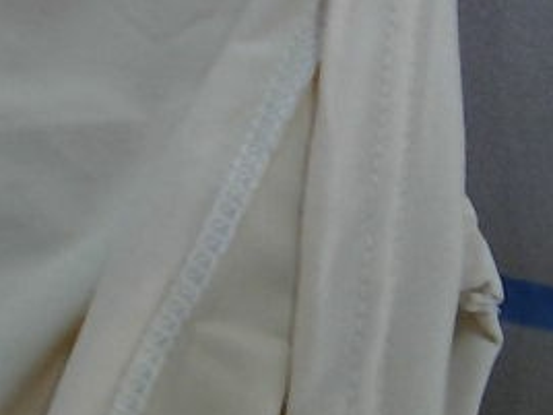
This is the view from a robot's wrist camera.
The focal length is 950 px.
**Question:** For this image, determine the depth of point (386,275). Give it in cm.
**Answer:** 20.1 centimetres

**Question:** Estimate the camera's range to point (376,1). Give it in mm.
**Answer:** 217 millimetres

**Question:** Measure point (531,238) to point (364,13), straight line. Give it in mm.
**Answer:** 62 millimetres

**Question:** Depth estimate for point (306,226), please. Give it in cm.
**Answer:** 20.3 centimetres

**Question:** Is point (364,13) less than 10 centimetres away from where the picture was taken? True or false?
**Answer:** false

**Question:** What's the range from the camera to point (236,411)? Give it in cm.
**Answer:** 19.5 centimetres

